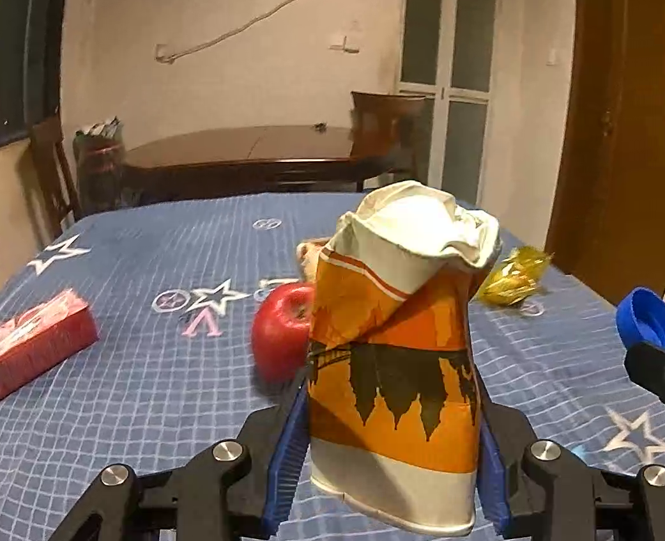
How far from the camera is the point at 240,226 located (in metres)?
0.582

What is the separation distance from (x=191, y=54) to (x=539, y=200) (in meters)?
2.177

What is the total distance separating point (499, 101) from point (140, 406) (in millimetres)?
2535

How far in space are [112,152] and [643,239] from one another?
8.931 ft

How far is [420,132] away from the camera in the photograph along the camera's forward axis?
228.7 cm

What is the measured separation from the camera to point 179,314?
36.2cm

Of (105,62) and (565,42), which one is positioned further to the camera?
(105,62)

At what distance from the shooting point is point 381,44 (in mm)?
1958

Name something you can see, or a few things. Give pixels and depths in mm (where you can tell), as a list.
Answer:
- bench (132, 415): 241 mm
- red packet (36, 342)
- crumpled orange paper cup (397, 384): 93 mm
- cap (649, 326)

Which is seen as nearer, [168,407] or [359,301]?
[359,301]

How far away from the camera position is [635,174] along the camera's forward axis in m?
1.444

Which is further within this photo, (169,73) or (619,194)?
(169,73)

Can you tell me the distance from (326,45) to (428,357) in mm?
2238

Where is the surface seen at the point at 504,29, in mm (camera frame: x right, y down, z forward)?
(1022, -1537, 1954)

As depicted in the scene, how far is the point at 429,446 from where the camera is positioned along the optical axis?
8.5 centimetres

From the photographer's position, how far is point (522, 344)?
1.046ft

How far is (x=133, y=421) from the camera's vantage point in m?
0.237

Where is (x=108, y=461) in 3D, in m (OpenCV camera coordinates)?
(-0.150, 0.120, 0.202)
